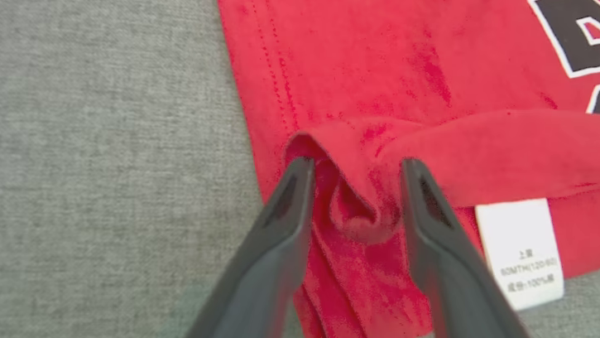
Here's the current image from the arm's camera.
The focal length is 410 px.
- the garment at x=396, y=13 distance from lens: 0.154 metres.
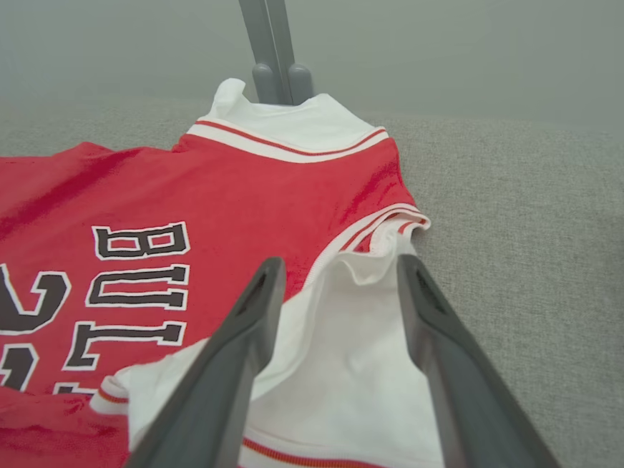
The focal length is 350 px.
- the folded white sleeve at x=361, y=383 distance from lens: 0.146 metres.
